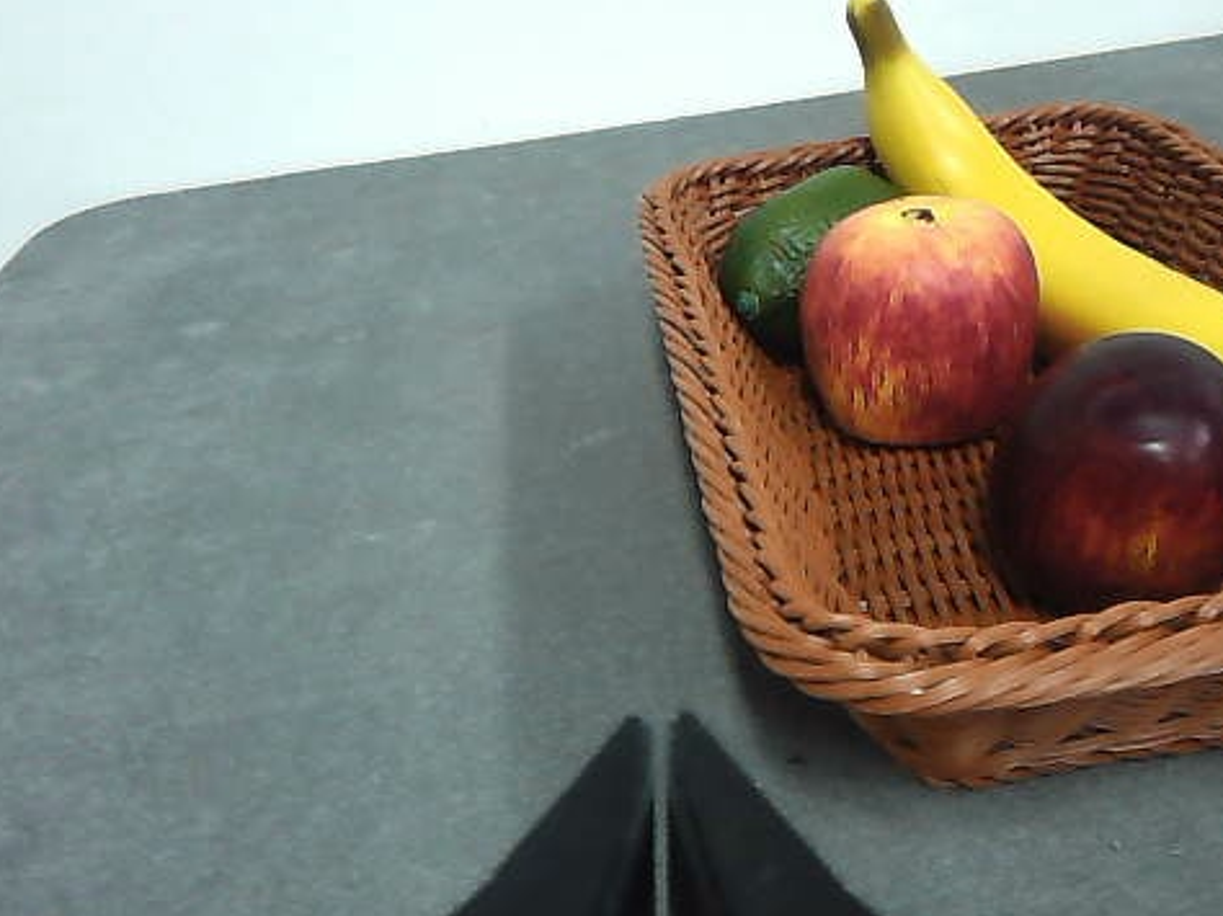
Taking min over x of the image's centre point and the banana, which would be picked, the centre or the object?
the centre

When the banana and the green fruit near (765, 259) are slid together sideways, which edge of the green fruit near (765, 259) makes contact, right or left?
right

